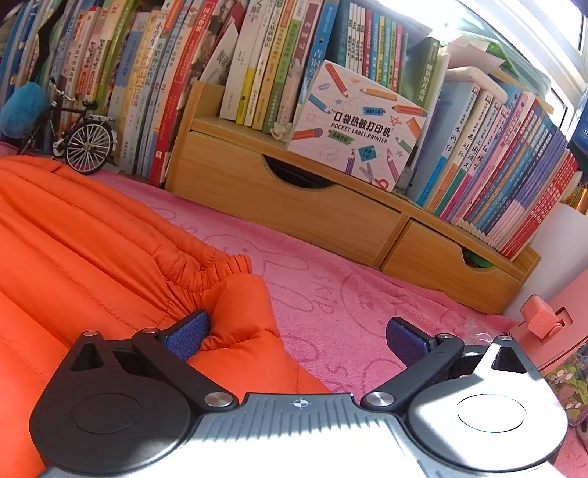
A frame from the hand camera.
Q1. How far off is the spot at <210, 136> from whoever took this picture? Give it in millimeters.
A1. 235 millimeters

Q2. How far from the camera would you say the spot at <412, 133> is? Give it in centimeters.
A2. 23.2 centimeters

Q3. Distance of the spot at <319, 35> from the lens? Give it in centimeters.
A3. 23.6 centimeters

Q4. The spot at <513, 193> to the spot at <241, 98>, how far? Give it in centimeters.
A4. 37.6 centimeters

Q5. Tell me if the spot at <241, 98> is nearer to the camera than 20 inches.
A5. Yes

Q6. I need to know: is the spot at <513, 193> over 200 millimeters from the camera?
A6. Yes

